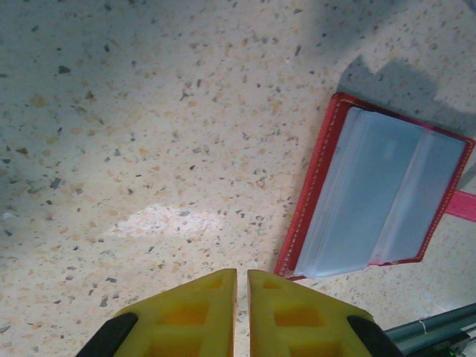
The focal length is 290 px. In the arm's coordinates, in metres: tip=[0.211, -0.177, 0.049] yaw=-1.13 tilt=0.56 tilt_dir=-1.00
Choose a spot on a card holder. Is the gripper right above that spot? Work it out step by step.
Card holder: pixel (379, 193)
Where the gripper would land: (193, 227)
Error right in the image: about 0.109 m
Error up in the image: about -0.006 m, ignoring height (the point only appears above the landing spot because of the viewpoint)
Image right, in the arm's axes = (cos(yaw), sin(yaw)) = (cos(-1.13), sin(-1.13)) = (0.427, -0.904)
Image up, in the arm's axes = (-sin(yaw), cos(yaw)) = (0.904, 0.427)
Move = error right * image right + error up * image up = 0.109 * (0.427, -0.904) + (-0.006) * (0.904, 0.427) = (0.041, -0.101) m
Target = tip + move = (0.211, -0.177) + (0.041, -0.101) = (0.252, -0.278) m
Distance to move = sqrt(0.041^2 + (-0.101)^2) = 0.109 m
Lined up (within 0.02 m)? 0.109 >= 0.02, so no
